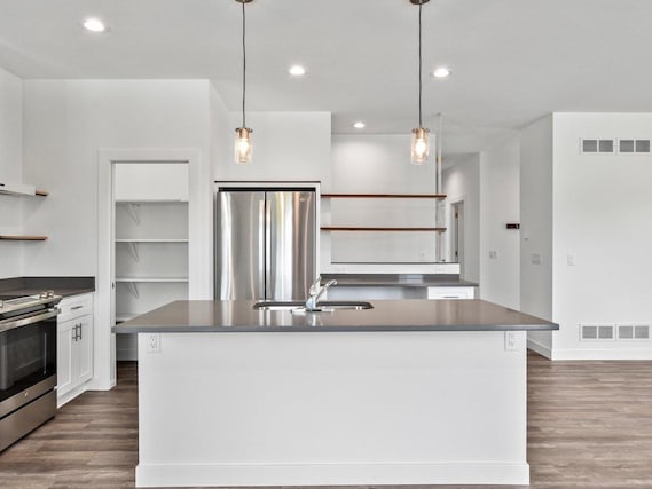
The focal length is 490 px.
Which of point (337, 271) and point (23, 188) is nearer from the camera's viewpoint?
point (23, 188)

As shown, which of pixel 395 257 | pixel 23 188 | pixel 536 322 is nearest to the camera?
pixel 536 322

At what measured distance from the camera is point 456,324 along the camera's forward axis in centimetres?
233

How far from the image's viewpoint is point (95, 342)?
412cm

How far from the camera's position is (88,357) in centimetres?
401

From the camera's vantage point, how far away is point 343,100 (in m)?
4.72

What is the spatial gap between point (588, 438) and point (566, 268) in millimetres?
2555

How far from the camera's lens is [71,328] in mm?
3733

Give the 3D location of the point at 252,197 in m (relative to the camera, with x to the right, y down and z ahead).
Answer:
(-0.67, -0.43, 4.44)

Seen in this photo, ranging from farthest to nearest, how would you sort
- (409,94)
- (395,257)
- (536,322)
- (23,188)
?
(395,257) > (409,94) > (23,188) > (536,322)

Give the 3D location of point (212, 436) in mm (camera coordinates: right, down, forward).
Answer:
(-585, 993, 2520)

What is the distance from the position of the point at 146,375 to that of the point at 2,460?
1.11 metres

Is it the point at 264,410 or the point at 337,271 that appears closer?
the point at 264,410

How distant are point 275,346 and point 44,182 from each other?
2.84 metres

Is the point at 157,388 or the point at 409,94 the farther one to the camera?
the point at 409,94

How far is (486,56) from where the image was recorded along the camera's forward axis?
363 centimetres

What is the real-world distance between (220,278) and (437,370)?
2403mm

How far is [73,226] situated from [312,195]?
2.07 metres

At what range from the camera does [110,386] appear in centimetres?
416

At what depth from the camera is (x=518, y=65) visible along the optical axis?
3.82 m

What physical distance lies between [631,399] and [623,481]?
1642 millimetres

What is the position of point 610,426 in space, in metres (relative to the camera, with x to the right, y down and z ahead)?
(1.92, 1.23, 3.34)

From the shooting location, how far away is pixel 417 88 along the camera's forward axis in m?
4.37
